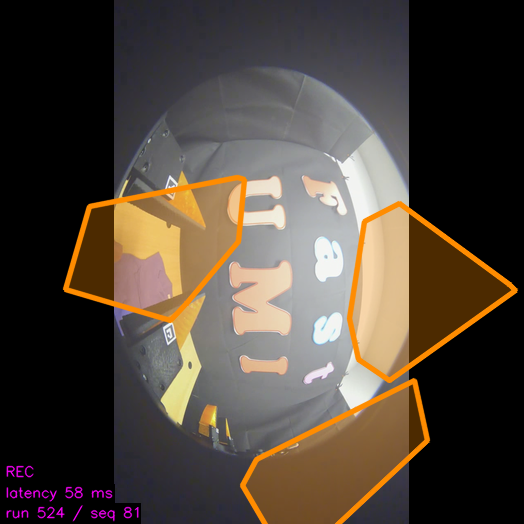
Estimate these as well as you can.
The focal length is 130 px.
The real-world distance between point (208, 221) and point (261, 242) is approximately 0.348 m.
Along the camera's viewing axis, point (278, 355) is 0.580 m out.
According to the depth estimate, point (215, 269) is 0.653 m from the camera.
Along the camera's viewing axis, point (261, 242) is 0.637 m out.
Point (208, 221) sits 0.655 m from the camera.
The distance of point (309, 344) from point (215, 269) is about 0.721 m.
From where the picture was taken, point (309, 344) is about 0.572 m away.
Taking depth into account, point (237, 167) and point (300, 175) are 0.445 m apart.
